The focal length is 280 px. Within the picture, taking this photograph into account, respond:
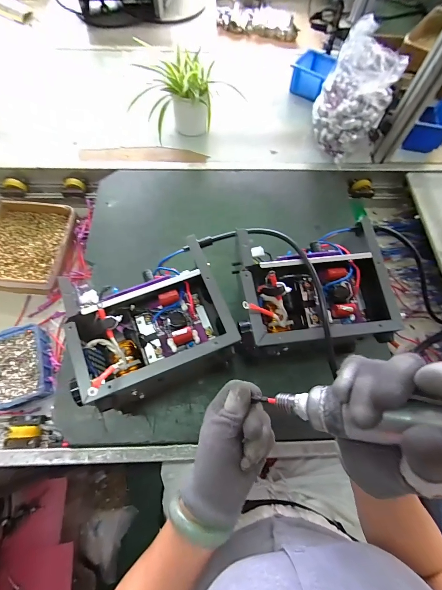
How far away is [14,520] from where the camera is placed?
28.25 inches

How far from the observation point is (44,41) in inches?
39.35

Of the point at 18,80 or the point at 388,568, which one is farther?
the point at 18,80

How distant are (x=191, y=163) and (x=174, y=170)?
46mm

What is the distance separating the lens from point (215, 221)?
0.630m

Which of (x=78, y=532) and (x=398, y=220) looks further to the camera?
(x=78, y=532)

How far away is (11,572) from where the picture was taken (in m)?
0.677

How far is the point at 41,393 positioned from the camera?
522 millimetres

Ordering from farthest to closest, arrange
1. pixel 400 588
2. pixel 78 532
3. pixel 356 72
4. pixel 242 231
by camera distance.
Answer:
pixel 78 532 > pixel 356 72 > pixel 242 231 > pixel 400 588

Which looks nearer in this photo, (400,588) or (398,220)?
(400,588)

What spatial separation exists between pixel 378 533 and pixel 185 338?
30.1cm

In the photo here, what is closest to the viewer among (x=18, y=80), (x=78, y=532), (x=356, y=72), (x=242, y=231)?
(x=242, y=231)

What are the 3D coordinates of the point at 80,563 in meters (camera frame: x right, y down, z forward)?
(-0.458, 0.871, 0.918)

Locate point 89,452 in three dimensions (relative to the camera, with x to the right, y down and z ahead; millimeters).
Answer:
(-209, 251, 451)

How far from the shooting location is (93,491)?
0.966m

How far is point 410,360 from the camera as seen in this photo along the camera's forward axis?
0.663 feet

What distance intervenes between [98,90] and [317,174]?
0.657 meters

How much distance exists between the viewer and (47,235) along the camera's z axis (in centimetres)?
67.1

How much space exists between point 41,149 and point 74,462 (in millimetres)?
726

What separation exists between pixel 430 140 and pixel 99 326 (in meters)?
0.909

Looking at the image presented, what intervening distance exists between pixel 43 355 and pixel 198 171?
53.0cm

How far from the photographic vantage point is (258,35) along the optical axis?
43.28 inches

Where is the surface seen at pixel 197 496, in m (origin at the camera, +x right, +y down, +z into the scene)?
(-0.023, 0.200, 0.281)
